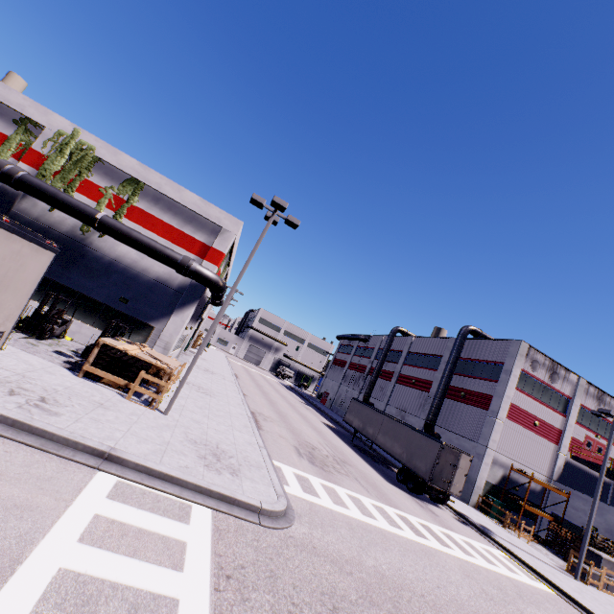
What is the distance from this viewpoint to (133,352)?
12.2m

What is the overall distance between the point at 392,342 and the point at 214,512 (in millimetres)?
40683

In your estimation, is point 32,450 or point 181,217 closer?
point 32,450

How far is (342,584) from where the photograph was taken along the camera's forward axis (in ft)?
24.2

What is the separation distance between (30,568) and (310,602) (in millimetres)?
5022

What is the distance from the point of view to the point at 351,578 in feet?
25.6

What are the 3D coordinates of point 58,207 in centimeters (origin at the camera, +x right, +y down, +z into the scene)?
(-1344, -536, 1658)

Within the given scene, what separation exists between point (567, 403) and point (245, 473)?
33.3 m

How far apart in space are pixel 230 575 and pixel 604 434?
40241mm

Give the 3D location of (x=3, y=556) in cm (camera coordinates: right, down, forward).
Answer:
(-428, 352, 433)

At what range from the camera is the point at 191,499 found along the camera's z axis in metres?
7.76

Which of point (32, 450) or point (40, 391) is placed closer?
point (32, 450)

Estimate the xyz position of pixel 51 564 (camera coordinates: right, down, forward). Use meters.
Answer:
(-3.78, 3.81, 4.54)

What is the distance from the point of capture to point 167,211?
63.4 ft

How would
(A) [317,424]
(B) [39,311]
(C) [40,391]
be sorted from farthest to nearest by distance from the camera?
(A) [317,424], (B) [39,311], (C) [40,391]

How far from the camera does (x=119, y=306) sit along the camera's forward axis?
18188 millimetres

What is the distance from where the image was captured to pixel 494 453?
26.4 m

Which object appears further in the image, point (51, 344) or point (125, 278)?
point (125, 278)

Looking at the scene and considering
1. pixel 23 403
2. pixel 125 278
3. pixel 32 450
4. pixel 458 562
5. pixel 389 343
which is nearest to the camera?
pixel 32 450

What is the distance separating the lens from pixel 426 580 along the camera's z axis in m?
9.59

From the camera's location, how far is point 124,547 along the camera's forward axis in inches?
215

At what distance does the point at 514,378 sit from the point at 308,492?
2394cm

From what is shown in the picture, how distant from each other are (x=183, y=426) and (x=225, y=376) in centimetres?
2049
